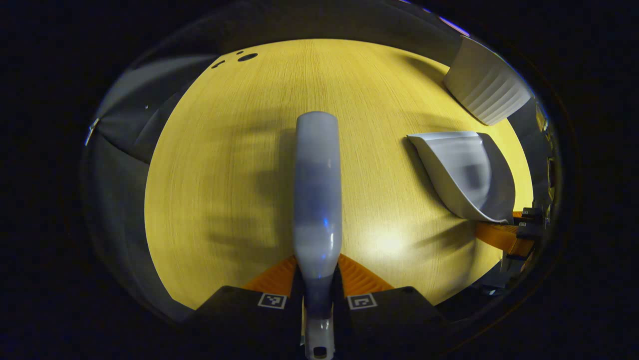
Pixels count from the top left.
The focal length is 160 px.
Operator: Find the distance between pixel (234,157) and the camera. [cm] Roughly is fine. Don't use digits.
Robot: seventeen centimetres
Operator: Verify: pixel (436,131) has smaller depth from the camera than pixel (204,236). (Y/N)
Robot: N
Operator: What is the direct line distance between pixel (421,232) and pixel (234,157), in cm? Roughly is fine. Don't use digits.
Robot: twenty-five centimetres
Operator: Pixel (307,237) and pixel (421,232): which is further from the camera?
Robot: pixel (421,232)
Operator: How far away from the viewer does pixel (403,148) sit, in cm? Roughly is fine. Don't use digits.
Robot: eighteen centimetres
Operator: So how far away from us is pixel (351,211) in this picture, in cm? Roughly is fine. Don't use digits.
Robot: sixteen centimetres
